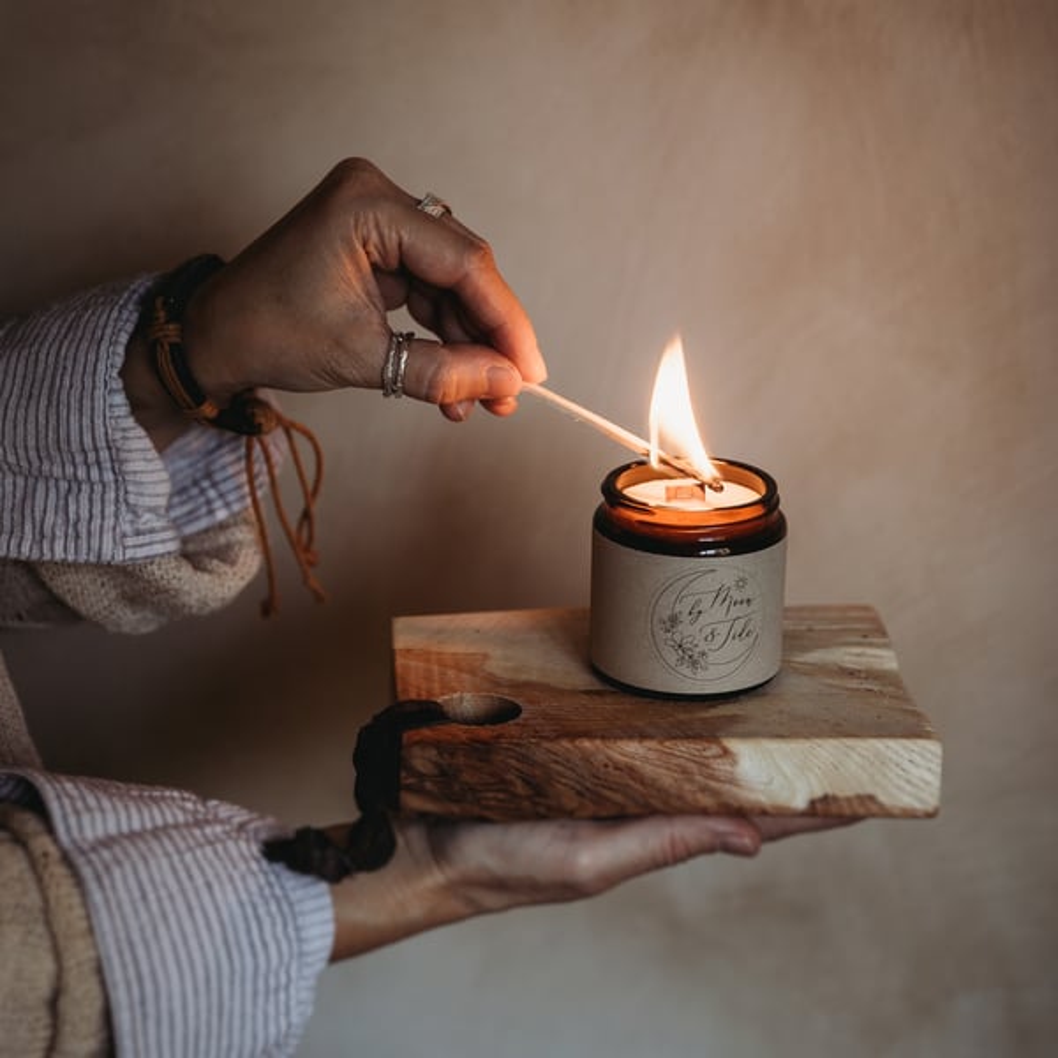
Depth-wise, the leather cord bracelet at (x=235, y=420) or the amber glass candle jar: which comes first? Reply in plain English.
The leather cord bracelet at (x=235, y=420) and the amber glass candle jar differ in depth, and the closer of them is the amber glass candle jar.
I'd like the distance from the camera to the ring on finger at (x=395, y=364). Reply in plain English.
The range from the camera to the ring on finger at (x=395, y=364) is 71.5 cm.
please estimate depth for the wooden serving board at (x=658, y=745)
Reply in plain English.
The wooden serving board at (x=658, y=745) has a depth from the camera of 65.7 cm.
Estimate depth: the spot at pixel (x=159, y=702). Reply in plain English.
The spot at pixel (x=159, y=702) lies at roughly 91.3 cm from the camera.
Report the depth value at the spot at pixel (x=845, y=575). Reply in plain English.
The z-distance from the camera to the spot at pixel (x=845, y=575) is 87.1 cm.
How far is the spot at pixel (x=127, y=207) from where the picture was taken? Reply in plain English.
Measured from the camera, the spot at pixel (x=127, y=207) is 83.9 cm away.
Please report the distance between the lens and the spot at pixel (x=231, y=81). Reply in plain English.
The spot at pixel (x=231, y=81) appears at a camera distance of 81.6 cm.
